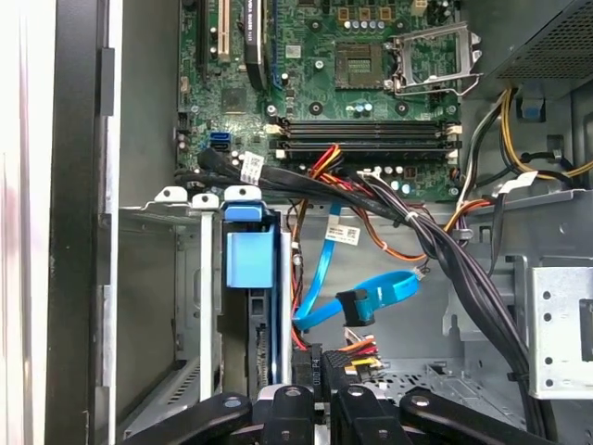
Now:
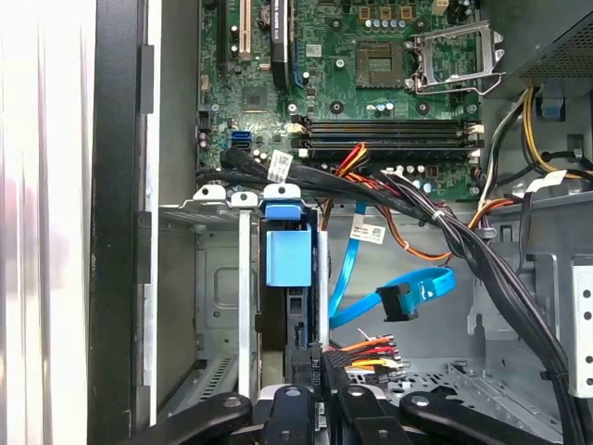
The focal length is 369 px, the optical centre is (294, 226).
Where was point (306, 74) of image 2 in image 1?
[285, 75]
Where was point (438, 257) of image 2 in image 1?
[417, 258]
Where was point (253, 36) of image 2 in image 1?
[233, 37]
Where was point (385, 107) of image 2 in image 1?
[364, 108]
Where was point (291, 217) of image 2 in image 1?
[251, 219]
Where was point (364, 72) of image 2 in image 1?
[343, 73]
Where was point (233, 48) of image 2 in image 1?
[212, 50]
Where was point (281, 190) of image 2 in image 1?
[242, 192]
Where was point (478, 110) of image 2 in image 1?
[457, 111]
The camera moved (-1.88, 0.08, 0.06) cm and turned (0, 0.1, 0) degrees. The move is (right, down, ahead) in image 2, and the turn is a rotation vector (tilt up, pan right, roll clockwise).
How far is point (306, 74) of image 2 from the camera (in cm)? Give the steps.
Same point in image 1: (285, 75)
Lens distortion: small
Without the rotation = (285, 75) rotated by (0, -0.1, 0) degrees = (284, 75)
Shift in x = 284 - 306 = -22 px
Pixels from centre = 284 - 294 = -10 px
Depth = (focal length * move right - pixels from centre * move ahead) / shift = (369 * (-1.88) - (-10) * 0.06) / (-22) = (-693.72 - (-0.6)) / (-22) = -693.12 / (-22) = 31.5 cm
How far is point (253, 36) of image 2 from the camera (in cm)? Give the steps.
Same point in image 1: (233, 37)
Lens distortion: small
Without the rotation = (233, 37) rotated by (0, -0.1, 0) degrees = (232, 37)
Shift in x = 232 - 253 = -21 px
Pixels from centre = 232 - 294 = -62 px
Depth = (focal length * move right - pixels from centre * move ahead) / shift = (369 * (-1.88) - (-62) * 0.06) / (-21) = (-693.72 - (-3.72)) / (-21) = -690 / (-21) = 32.9 cm
